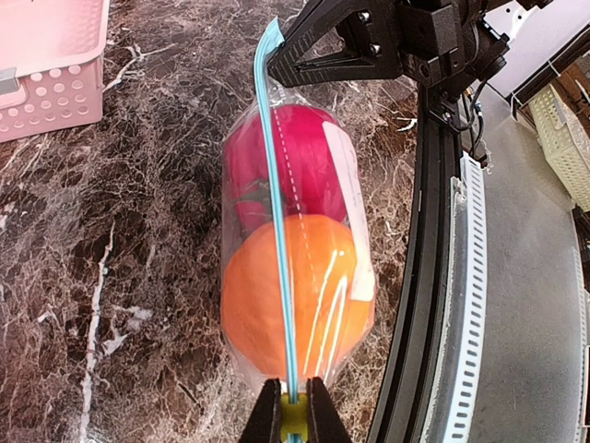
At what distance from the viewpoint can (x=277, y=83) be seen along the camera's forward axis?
172mm

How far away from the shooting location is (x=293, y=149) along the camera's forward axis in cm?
13.9

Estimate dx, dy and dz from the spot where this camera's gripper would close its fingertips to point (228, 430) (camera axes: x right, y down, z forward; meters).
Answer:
(-0.042, 0.086, 0.087)

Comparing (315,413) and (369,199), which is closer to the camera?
(315,413)

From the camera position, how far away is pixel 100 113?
0.23 m

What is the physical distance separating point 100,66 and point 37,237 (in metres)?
0.13

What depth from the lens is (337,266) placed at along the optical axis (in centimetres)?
11.8

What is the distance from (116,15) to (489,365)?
596 mm

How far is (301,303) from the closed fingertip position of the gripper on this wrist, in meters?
0.03

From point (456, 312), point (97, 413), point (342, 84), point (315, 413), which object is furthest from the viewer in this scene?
point (342, 84)

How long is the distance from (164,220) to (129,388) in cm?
12.3

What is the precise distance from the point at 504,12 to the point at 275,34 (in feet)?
1.23

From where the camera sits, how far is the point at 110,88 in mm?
250

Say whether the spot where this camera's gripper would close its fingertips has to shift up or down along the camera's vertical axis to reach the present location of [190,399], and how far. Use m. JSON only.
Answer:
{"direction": "down", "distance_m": 0.062}

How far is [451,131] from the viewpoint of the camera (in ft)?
1.35

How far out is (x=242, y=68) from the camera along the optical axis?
1.035 feet

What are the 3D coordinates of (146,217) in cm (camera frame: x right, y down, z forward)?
(-10.4, -0.4, 21.9)

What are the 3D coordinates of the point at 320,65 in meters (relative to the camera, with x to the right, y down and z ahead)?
(0.019, -0.090, 0.166)

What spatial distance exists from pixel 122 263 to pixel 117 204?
0.152ft

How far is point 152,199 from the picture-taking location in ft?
0.74

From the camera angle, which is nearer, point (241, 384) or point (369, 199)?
point (241, 384)

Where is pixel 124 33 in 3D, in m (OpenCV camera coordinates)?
(-0.185, -0.215, 0.283)

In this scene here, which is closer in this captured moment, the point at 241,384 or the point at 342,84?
the point at 241,384

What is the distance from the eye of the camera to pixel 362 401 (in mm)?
218

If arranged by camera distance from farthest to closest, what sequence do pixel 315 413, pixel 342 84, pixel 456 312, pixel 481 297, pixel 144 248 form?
pixel 342 84
pixel 481 297
pixel 456 312
pixel 144 248
pixel 315 413

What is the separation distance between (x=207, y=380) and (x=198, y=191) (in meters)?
0.14

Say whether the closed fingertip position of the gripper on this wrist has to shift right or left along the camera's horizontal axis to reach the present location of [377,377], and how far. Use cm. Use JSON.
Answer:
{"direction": "right", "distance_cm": 7.1}
